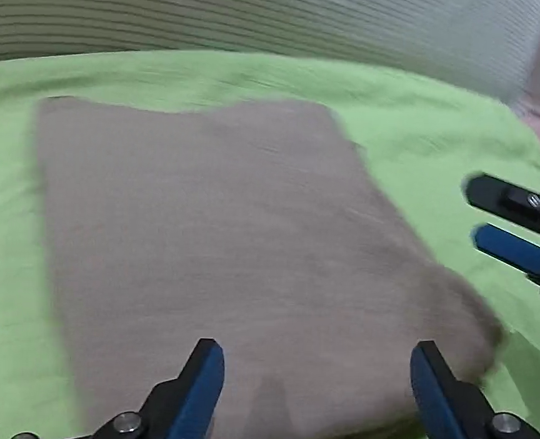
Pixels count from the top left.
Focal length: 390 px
### farther from camera: the spot at pixel (54, 165) than the spot at pixel (489, 119)? Reply YES or NO.
NO.

### Along the viewing direction, how far away is the spot at pixel (99, 251) (centimeters)? Leave out the unit.
20.5

### What is the true 3D distance from the spot at pixel (190, 96) to the spot at pixel (54, 165) (centimeters)? Leave out the unit.
16.8

